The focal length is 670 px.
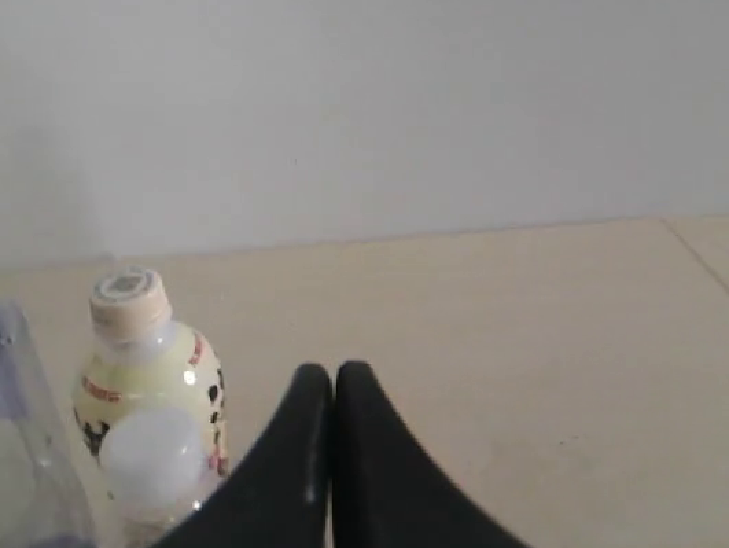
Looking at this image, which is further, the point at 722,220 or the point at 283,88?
the point at 722,220

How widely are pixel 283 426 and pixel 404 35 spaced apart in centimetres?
54.1

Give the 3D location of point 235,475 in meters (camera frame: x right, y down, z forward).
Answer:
(-0.016, 0.024, 0.083)

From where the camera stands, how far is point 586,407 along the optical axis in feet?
1.652

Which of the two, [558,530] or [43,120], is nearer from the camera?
[558,530]

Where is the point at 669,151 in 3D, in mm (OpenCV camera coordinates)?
(300, -121, 679)

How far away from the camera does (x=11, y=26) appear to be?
553mm

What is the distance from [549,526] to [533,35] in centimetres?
40.0

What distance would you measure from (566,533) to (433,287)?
0.870 feet

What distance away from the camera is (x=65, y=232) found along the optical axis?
2.238 ft

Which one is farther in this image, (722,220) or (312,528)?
(722,220)

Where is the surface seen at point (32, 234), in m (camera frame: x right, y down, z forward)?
(-0.338, -0.041, 0.680)

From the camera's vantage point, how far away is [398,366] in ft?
1.794

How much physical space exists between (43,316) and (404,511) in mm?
621

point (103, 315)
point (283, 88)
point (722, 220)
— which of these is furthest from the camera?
point (722, 220)

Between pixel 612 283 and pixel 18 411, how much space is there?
50.9cm

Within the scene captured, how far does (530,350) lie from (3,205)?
1.693 feet

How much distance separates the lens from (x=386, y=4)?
56.5cm

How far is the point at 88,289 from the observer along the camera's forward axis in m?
0.656

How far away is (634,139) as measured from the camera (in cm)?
66.7

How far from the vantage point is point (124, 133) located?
62.1 centimetres

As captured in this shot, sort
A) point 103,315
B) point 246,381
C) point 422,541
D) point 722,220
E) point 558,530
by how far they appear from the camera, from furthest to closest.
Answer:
point 722,220 → point 246,381 → point 558,530 → point 103,315 → point 422,541

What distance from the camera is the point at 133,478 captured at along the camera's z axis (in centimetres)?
22.0
